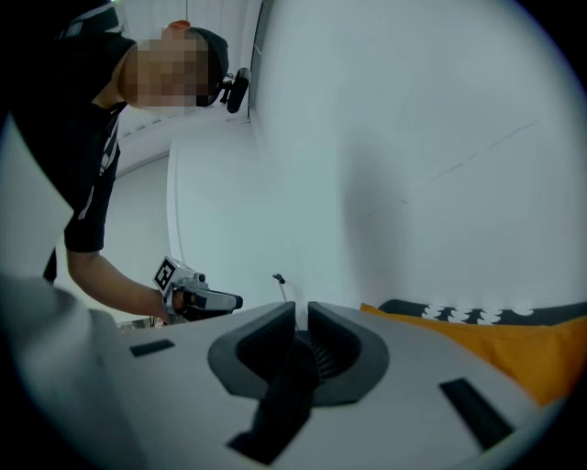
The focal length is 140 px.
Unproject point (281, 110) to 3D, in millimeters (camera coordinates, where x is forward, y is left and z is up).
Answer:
(792, 112, 880)

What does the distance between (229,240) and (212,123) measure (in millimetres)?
1534

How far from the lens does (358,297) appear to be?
54.2cm

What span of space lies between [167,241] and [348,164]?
161.6 centimetres

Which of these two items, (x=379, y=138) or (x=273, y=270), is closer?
(x=379, y=138)

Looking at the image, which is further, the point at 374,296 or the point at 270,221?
the point at 270,221

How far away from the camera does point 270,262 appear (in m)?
1.156

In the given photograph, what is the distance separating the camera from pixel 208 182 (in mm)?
1156

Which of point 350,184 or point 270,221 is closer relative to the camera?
point 350,184

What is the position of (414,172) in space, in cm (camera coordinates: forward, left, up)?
(24.8, -27.0, 14.3)

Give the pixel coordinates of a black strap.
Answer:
[282,404]

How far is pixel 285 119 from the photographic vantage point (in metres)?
0.771

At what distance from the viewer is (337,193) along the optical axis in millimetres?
538

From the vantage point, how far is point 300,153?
2.365 feet

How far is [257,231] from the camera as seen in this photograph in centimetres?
118.6

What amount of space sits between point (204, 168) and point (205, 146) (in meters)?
0.322

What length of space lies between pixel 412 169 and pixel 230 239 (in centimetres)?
121.1

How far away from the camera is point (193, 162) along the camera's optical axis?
1.153 meters
